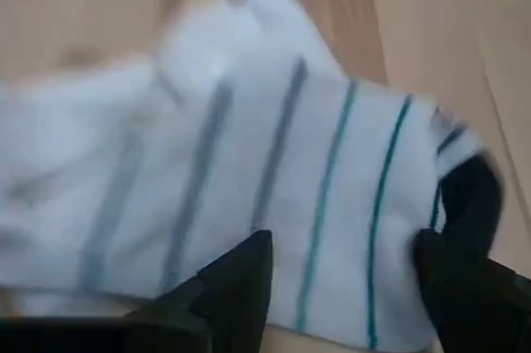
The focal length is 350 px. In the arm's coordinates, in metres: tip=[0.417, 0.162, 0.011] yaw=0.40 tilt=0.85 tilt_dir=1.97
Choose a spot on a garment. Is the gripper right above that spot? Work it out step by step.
Garment: pixel (124, 180)
Where the gripper would land: (342, 249)
Offset right in the picture ≈ -0.068 m
Offset up in the picture ≈ 0.019 m
Picture right, in the arm's axes = (cos(yaw), sin(yaw)) = (cos(0.40), sin(0.40)) = (0.921, 0.389)
Picture up, in the arm's axes = (-sin(yaw), cos(yaw)) = (-0.389, 0.921)
Move = offset right × picture right + offset up × picture up = -0.068 × (0.921, 0.389) + 0.019 × (-0.389, 0.921) = (-0.070, -0.009) m
New position = tip + move = (0.417, 0.162) + (-0.070, -0.009) = (0.347, 0.153) m
Length of the move = √((-0.070)² + (-0.009)²) = 0.071 m
Lined up (within 0.02 m)? 0.071 ≥ 0.02, so no
